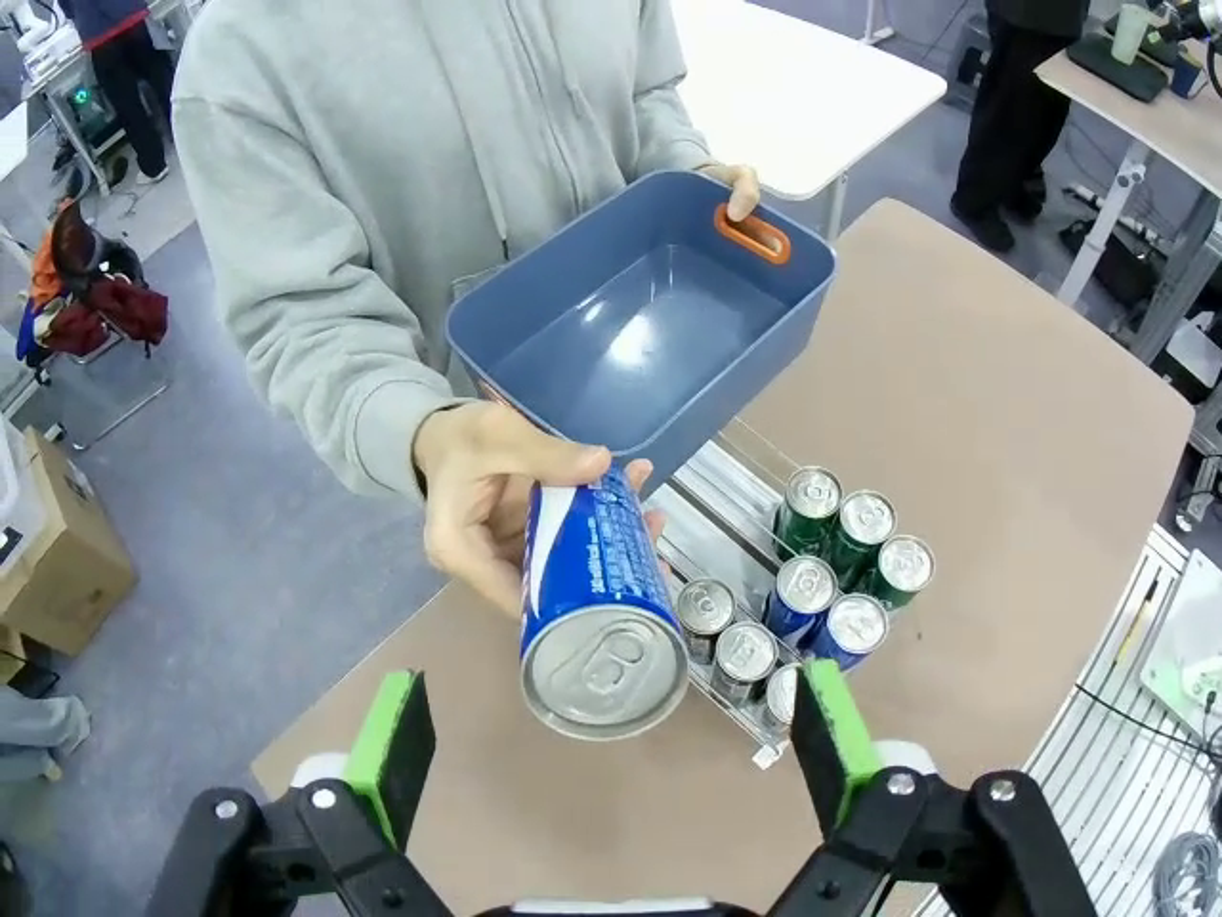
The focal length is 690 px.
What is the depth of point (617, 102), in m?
0.577
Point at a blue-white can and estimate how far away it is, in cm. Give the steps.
Pixel: (600, 608)
Edge pixels: (522, 628), (664, 590)
Span in the image = sqrt((664 - 522)**2 + (628 - 590)**2) = 147 px
Physical span ~ 4.8 cm
Depth = focal length * physical span / span in the image = 690 * 4.8 / 147 = 22.5 cm
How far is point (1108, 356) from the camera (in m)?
0.803
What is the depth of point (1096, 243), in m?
1.469
